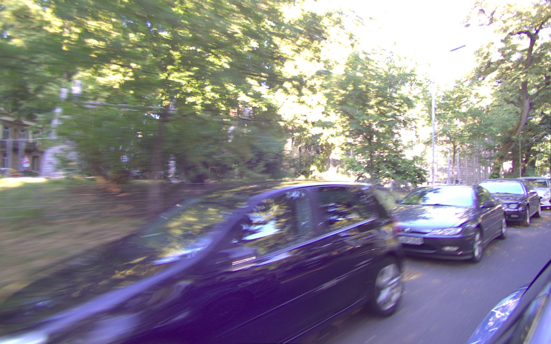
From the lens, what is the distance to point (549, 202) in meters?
12.2

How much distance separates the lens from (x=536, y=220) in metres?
9.15

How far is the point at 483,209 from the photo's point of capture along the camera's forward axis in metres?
5.41

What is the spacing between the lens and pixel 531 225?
814 centimetres

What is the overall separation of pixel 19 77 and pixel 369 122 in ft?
33.6

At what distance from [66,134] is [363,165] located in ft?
51.6

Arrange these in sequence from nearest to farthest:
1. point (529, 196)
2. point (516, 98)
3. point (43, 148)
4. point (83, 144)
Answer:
point (83, 144)
point (43, 148)
point (529, 196)
point (516, 98)

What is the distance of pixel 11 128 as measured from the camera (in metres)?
41.6

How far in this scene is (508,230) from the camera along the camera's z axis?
7505 millimetres

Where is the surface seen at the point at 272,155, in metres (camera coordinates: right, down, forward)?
(0.04, -0.50, 10.96)

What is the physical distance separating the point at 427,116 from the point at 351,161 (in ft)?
16.1

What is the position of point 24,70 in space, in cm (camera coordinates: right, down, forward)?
(-401, -154, 463)

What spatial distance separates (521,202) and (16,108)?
27924 mm

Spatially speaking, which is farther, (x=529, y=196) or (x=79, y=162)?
(x=529, y=196)

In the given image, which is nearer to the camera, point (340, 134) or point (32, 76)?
point (32, 76)

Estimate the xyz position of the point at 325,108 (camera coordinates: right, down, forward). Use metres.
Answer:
(2.18, -2.36, 11.56)

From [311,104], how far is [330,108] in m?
6.47

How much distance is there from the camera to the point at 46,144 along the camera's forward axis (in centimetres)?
681

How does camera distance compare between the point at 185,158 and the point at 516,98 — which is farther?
the point at 516,98

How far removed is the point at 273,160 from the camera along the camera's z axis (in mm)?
9887

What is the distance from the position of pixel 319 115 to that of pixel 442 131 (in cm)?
852

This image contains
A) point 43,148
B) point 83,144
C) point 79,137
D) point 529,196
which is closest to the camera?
point 79,137

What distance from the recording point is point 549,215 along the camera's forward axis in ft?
33.8
